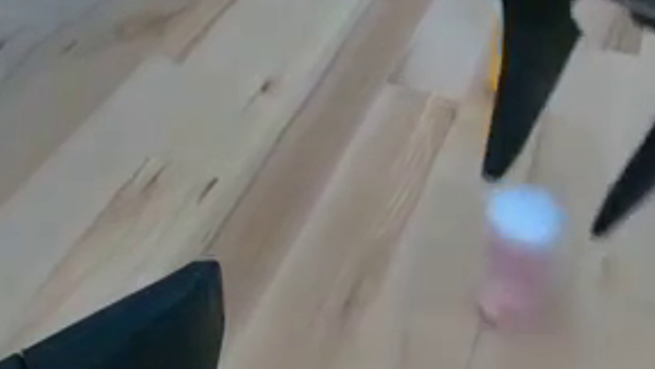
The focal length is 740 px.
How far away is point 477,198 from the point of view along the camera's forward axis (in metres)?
0.349

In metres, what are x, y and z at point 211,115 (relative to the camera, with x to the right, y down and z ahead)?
(-0.059, -0.036, 0.392)

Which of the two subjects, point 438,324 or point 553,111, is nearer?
point 438,324

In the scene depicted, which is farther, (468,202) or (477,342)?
(468,202)

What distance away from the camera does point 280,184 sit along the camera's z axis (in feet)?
1.170

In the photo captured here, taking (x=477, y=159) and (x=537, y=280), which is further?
(x=477, y=159)

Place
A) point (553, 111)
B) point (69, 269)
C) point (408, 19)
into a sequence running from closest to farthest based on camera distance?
1. point (69, 269)
2. point (553, 111)
3. point (408, 19)

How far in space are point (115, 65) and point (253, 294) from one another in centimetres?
17.8

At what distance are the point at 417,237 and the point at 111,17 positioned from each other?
24.2 cm

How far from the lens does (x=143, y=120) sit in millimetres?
391

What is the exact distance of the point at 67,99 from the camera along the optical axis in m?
0.401

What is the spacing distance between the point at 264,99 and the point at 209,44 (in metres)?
0.061

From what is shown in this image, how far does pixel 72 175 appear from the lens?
36.3 cm

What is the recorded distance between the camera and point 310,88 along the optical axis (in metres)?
0.406

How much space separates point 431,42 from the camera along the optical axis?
1.432 ft

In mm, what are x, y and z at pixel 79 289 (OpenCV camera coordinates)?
(-101, 43, 317)

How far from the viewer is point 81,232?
13.31 inches

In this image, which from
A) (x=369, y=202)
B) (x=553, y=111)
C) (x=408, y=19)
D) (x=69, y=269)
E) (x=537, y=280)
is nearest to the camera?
(x=537, y=280)

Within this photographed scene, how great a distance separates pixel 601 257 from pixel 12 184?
27.2 centimetres

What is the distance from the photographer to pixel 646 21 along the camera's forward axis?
262 millimetres

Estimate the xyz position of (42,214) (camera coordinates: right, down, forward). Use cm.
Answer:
(-12.7, 1.3, 34.6)

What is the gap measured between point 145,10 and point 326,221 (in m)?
0.203

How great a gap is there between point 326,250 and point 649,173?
0.144 meters
